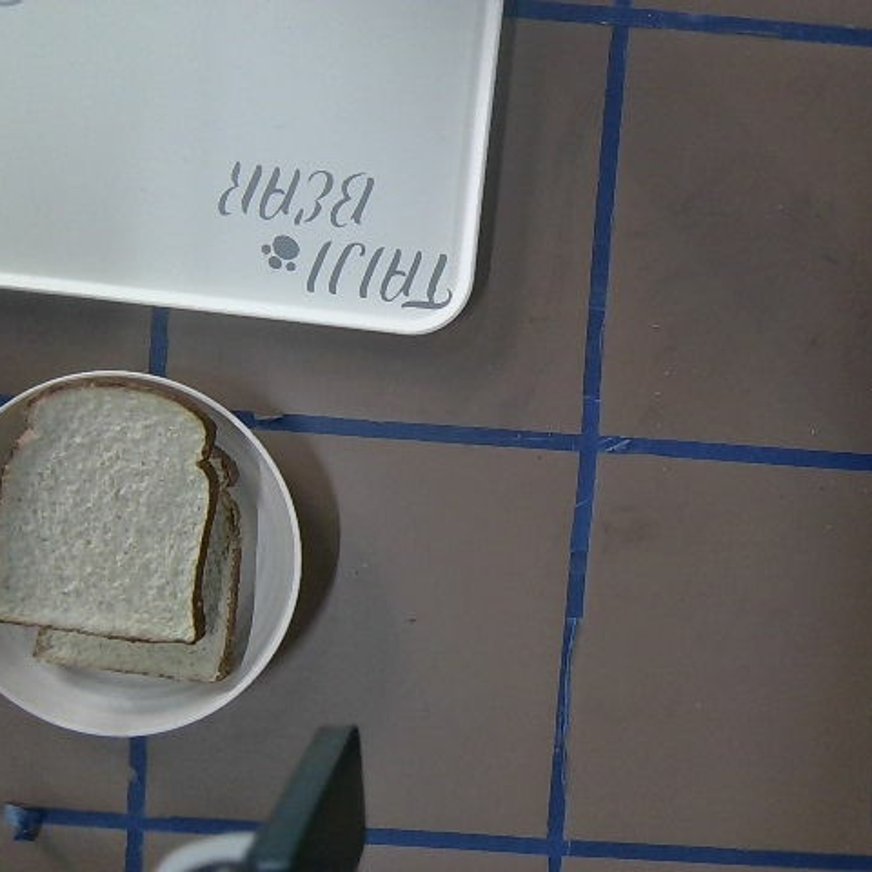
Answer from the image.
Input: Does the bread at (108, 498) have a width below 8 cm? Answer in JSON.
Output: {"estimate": false}
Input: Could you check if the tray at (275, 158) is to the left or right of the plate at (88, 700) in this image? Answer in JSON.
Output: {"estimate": "right"}
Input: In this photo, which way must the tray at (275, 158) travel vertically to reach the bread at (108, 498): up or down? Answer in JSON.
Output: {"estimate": "down"}
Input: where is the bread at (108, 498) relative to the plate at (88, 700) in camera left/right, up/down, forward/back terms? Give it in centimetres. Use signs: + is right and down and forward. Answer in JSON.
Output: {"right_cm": 2.9, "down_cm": -11.5, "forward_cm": -3.4}
